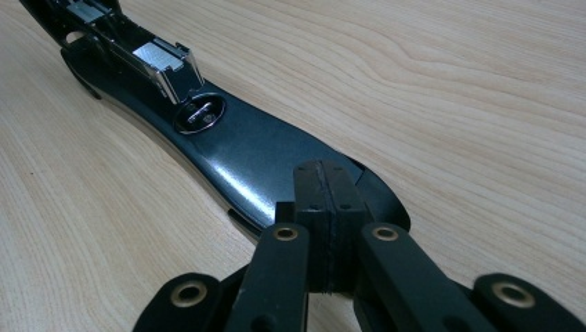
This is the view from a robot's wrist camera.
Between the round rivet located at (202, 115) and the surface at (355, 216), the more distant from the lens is the round rivet located at (202, 115).
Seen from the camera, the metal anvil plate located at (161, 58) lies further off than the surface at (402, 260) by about 7 cm.
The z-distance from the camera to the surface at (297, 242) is 7 cm.
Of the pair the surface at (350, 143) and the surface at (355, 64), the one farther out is the surface at (355, 64).
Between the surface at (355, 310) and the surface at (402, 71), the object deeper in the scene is the surface at (402, 71).
